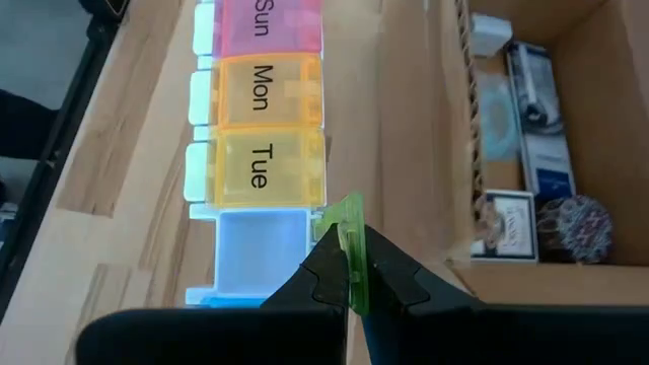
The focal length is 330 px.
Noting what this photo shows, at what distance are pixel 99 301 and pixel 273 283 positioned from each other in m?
0.228

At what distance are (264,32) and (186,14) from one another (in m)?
0.269

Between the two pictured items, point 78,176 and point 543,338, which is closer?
point 543,338

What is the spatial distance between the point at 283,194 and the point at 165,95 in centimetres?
25.6

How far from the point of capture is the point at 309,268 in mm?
73

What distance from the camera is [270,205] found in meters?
0.115

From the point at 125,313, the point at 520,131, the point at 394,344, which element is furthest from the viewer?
the point at 520,131

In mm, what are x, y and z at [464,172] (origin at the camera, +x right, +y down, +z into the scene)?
(55, -4, 124)

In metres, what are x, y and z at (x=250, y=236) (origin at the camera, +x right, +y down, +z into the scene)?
(-0.025, 0.019, 0.116)

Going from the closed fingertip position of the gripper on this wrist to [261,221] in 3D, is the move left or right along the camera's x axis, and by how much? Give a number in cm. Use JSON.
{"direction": "left", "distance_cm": 3.2}

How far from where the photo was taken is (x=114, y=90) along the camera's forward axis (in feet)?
1.009

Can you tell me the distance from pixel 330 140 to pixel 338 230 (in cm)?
23.9

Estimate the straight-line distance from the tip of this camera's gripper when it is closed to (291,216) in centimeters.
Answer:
2.3

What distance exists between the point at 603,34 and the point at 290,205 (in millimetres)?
390

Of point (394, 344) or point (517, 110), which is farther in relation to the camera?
point (517, 110)

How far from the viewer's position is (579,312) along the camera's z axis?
0.115 ft

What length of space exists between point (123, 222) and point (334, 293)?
0.278m

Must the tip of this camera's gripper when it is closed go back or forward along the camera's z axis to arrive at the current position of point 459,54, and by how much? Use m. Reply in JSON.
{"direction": "forward", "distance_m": 0.025}

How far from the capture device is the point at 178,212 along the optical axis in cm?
29.0

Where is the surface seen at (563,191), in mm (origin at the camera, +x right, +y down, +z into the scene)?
(242, 8, 325)

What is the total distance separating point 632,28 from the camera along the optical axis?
305 millimetres

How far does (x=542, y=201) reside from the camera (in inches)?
12.59

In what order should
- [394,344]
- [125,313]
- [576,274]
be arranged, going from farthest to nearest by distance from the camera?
1. [576,274]
2. [394,344]
3. [125,313]

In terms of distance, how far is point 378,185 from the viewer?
327mm

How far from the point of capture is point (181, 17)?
1.109ft

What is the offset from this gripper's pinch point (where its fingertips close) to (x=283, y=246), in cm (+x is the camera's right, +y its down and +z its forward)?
(-2.4, 0.4, 0.6)

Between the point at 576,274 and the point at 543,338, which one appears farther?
the point at 576,274
